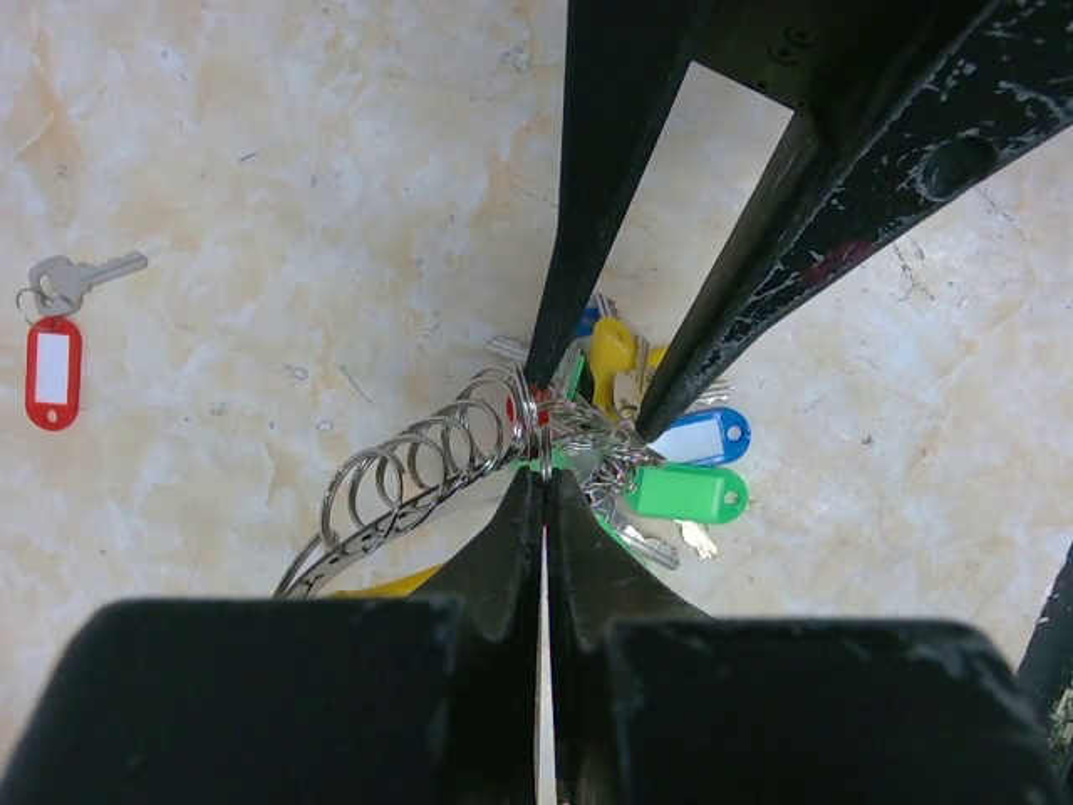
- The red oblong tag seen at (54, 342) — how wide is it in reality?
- 2.2 centimeters
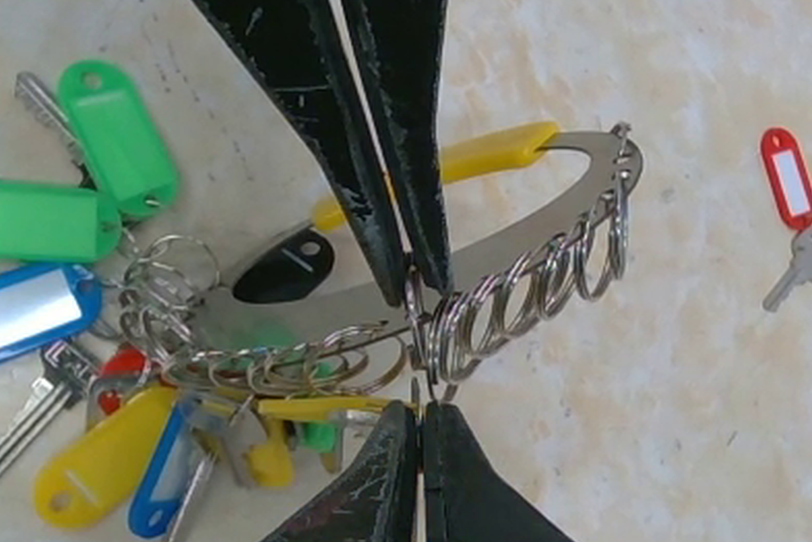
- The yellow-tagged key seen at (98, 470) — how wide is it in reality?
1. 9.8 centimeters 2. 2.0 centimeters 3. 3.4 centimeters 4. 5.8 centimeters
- 2
